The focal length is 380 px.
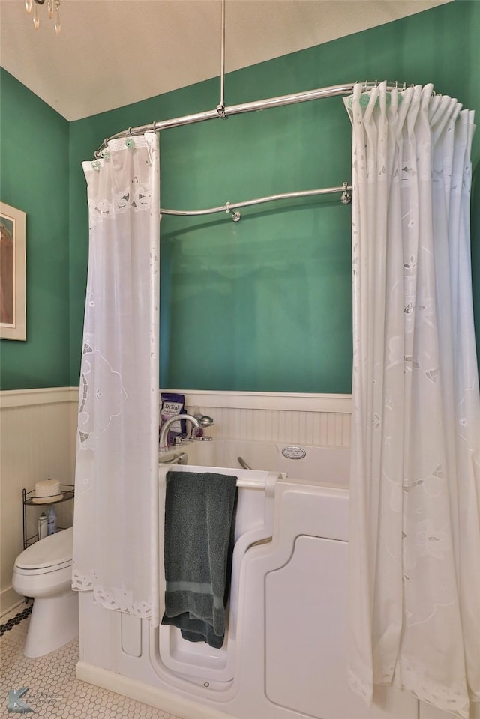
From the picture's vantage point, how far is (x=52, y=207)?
2.34 meters

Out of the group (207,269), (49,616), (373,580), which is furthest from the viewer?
(207,269)

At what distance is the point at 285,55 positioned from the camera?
6.58 feet

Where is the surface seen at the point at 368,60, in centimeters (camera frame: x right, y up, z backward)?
(63, 148, -186)

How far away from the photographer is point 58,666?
64.0 inches

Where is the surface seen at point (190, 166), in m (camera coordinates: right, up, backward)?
(-0.29, 1.14, -2.23)

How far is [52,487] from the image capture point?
208 cm

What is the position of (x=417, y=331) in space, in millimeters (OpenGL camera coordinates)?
(537, 85, -1142)

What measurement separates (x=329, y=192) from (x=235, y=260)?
61 cm

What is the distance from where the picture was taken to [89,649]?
1537mm

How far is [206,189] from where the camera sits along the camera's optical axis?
7.22 feet

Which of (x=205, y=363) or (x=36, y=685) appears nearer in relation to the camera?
(x=36, y=685)

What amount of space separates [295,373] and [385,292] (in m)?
0.92

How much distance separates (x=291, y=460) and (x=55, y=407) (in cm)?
148

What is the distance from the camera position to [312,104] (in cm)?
197

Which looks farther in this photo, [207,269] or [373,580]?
[207,269]

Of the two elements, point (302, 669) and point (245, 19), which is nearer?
point (302, 669)

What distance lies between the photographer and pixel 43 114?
228 centimetres

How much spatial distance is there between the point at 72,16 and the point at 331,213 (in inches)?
59.9

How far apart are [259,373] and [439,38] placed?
5.86 feet

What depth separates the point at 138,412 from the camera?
1.40 metres

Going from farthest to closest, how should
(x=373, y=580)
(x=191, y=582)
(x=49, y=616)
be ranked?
(x=49, y=616)
(x=191, y=582)
(x=373, y=580)

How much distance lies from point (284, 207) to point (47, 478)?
6.81 ft
